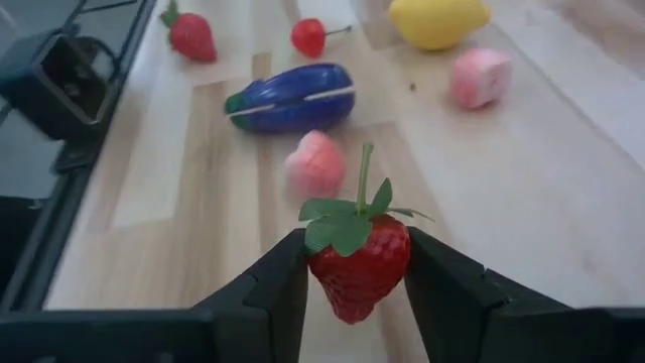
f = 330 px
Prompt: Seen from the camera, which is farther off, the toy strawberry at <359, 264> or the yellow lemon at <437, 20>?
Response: I'd go with the yellow lemon.

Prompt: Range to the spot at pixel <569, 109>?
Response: Its depth is about 17.5 cm.

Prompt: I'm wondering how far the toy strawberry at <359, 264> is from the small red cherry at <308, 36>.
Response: roughly 18.2 cm

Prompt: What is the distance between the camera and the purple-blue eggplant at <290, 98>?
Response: Roughly 17.1 cm from the viewpoint.

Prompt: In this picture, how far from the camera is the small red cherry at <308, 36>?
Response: Around 22.3 cm.

